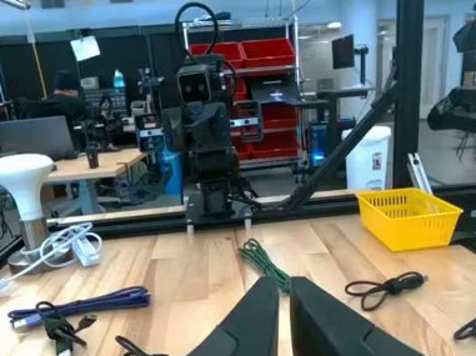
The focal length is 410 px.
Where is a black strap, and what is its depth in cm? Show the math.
Position in the image: (407, 281)
Edges: (356, 297), (421, 285)
Apparent size = √((421 − 356)² + (297 − 285)²) = 66 px
Actual size ≈ 8.3 cm
Depth = focal length × actual size ÷ apparent size = 410 × 8.3 ÷ 66 = 51.6 cm
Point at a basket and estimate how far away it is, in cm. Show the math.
Position in the image: (429, 217)
Edges: (362, 223), (458, 215)
Apparent size = √((458 − 362)² + (223 − 215)²) = 96 px
Actual size ≈ 14.8 cm
Depth = focal length × actual size ÷ apparent size = 410 × 14.8 ÷ 96 = 63.2 cm
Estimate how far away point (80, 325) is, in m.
0.409
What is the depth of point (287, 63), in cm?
373.5
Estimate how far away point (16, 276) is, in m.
0.588
